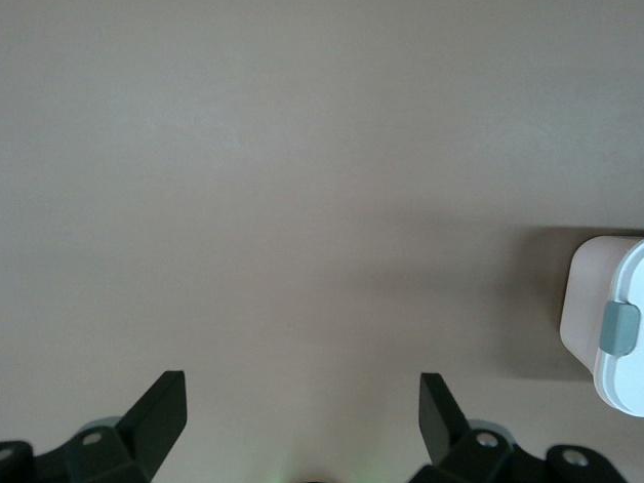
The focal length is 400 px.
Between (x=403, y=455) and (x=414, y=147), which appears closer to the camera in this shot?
(x=414, y=147)

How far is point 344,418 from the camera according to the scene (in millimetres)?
679

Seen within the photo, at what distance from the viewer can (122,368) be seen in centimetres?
67.1

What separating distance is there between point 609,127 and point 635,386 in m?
0.364

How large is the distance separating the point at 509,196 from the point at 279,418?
1.726 feet

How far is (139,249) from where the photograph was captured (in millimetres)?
632

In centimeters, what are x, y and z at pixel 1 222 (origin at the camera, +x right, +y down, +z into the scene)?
(-50.5, -3.1, 62.9)

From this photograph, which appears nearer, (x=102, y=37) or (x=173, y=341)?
(x=102, y=37)

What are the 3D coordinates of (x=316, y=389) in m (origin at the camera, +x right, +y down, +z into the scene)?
(-0.009, 0.250, 0.670)

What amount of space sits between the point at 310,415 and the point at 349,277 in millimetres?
255

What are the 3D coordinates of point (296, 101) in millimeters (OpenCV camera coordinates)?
(-37, -206, 585)

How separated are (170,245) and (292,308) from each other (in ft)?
0.713

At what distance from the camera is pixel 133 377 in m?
0.674

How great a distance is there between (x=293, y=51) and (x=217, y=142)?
171 mm

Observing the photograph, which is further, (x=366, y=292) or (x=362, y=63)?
(x=366, y=292)

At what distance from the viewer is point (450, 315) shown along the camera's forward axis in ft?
2.099

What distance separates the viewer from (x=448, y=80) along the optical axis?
574 mm

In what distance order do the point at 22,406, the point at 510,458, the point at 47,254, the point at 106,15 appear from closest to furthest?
the point at 510,458, the point at 106,15, the point at 47,254, the point at 22,406

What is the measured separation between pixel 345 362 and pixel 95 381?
42.7cm

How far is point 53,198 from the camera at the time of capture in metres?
0.620

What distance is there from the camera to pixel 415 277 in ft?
2.066

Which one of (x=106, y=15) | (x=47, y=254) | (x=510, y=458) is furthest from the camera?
(x=47, y=254)

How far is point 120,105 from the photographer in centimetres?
59.2
